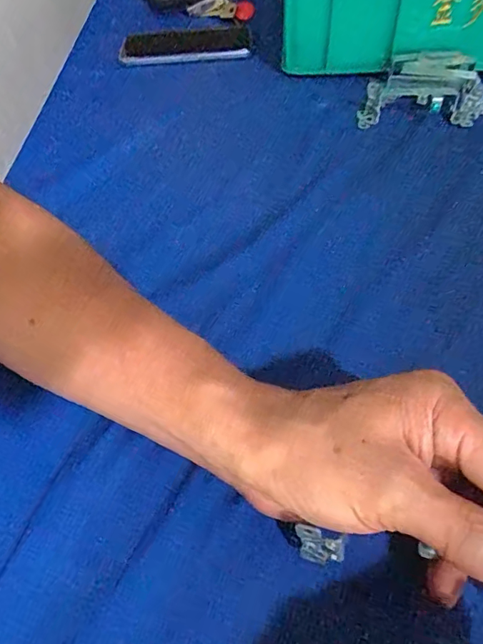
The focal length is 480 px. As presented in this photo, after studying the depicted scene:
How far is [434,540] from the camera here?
7.13 inches

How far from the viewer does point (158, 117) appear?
72.9 centimetres

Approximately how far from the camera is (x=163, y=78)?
64.9 centimetres

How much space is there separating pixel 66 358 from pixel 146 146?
24.16 inches

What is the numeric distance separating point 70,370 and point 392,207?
1.396 feet

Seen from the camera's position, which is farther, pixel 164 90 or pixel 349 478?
pixel 164 90

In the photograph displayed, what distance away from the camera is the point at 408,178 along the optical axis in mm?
521

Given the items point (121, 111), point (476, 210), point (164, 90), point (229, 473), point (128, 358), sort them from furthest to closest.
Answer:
point (121, 111) > point (164, 90) > point (476, 210) > point (128, 358) > point (229, 473)

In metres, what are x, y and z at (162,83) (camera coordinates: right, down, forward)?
(-0.110, -0.334, 0.662)

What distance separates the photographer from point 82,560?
10.37 inches

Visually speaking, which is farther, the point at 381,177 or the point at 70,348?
the point at 381,177

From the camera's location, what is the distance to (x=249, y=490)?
217 millimetres

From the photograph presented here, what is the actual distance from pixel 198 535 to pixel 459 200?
17.40 inches

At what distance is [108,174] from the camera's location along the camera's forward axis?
84.5 cm

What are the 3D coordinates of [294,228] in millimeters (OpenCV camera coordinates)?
(74, -134, 684)

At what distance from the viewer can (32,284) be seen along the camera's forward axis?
26.2 cm

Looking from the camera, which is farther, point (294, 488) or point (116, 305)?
point (116, 305)

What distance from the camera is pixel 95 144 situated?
83.8 cm

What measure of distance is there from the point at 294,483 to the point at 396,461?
39mm

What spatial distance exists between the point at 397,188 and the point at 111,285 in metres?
0.379

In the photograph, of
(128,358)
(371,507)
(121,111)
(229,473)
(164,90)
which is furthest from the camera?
(121,111)

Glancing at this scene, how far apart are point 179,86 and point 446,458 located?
2.025 feet

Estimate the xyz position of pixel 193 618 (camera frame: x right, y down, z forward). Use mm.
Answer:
(-24, 148, 243)
